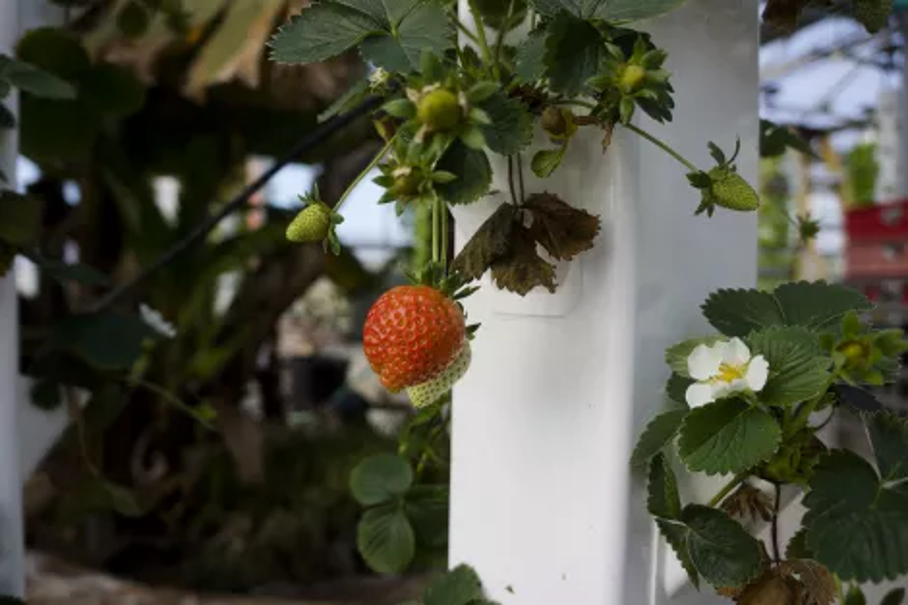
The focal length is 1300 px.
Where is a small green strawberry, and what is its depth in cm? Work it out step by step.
Pixel: (315, 223)
Endpoints: (302, 198), (339, 252)
Apparent size = √((339 - 302)² + (252 - 198)²) = 65 px
Physical size ≈ 2.2 cm
Distance = focal length × physical size / apparent size = 1300 × 2.2 / 65 = 44.0 cm
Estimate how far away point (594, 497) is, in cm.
46.8
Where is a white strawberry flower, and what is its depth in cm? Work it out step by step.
Pixel: (723, 372)
Endpoints: (688, 387), (766, 360)
Apparent size = √((766 - 688)² + (387 - 360)²) = 83 px
Physical size ≈ 2.7 cm
Distance = focal length × physical size / apparent size = 1300 × 2.7 / 83 = 42.3 cm
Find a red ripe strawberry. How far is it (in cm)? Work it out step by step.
Pixel: (412, 335)
Endpoints: (377, 374), (447, 298)
Apparent size = √((447 - 377)² + (374 - 298)²) = 103 px
Physical size ≈ 3.5 cm
Distance = focal length × physical size / apparent size = 1300 × 3.5 / 103 = 44.2 cm
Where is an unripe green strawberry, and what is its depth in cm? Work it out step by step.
Pixel: (441, 379)
Endpoints: (414, 404), (472, 354)
Apparent size = √((472 - 414)² + (404 - 354)²) = 77 px
Physical size ≈ 2.7 cm
Distance = focal length × physical size / apparent size = 1300 × 2.7 / 77 = 45.6 cm
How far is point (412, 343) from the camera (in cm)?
43.2
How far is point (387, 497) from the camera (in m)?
0.575
